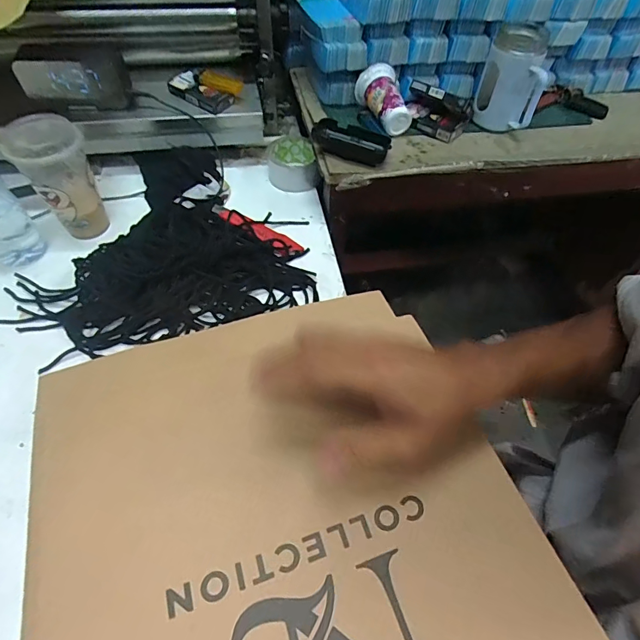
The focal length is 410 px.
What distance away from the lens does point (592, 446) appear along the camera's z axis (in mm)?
388

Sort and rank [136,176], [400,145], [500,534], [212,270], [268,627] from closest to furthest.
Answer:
[268,627], [500,534], [212,270], [400,145], [136,176]

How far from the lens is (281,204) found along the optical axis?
66.7 centimetres

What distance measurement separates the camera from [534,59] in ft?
1.878

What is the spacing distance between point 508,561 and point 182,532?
230 mm

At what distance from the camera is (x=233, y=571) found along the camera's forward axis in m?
0.277

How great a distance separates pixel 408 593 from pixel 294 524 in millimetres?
88

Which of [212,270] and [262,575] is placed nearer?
[262,575]

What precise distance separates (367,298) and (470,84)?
1.713 feet

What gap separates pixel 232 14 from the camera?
629 mm

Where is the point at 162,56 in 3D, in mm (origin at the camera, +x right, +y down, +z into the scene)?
(-256, -429, 674)

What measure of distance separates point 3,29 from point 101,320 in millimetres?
452

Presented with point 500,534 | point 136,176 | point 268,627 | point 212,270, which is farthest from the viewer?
point 136,176

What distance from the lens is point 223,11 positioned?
622 mm

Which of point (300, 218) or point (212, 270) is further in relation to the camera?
point (300, 218)

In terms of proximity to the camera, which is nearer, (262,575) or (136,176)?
(262,575)

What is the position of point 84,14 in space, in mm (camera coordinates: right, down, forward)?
(-340, -443, 603)

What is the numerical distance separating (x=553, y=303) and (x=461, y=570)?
1.123 metres

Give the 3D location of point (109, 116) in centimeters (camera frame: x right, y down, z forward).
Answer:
(-32.5, -31.5, 64.3)

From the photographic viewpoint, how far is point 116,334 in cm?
50.7

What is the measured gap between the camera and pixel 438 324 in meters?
1.379

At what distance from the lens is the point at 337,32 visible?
1.980 feet

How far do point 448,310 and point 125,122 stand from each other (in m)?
1.034
